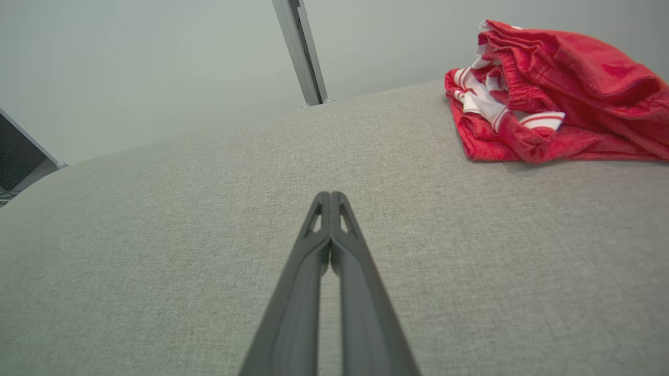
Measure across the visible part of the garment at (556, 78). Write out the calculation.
Physical span ~ 9.8 cm
Opposite edges: (556, 31), (556, 160)
Span in pixels = 160 - 31 = 129 px
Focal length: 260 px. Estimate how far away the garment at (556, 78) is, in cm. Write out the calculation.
Depth = focal length * physical span / span in pixels = 260 * 9.8 / 129 = 19.8 cm
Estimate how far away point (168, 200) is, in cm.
29.7
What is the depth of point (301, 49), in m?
0.633
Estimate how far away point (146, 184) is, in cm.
34.3
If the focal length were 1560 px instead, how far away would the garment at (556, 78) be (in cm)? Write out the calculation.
Depth = focal length * physical span / span in pixels = 1560 * 9.8 / 129 = 118.5 cm
